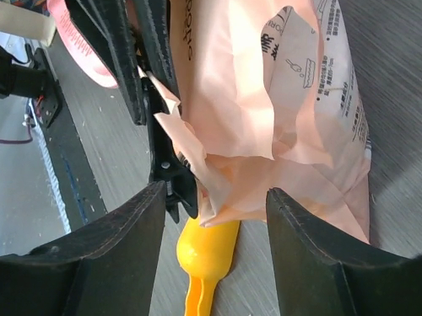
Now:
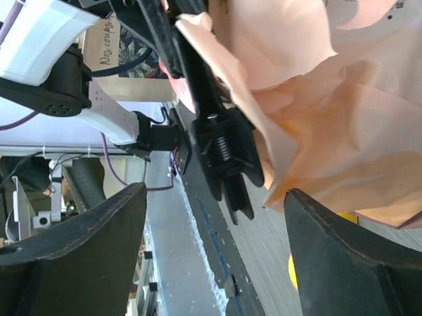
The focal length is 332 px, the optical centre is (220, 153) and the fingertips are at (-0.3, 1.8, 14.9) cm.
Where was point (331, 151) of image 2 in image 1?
[254, 185]
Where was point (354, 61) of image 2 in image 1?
[286, 125]
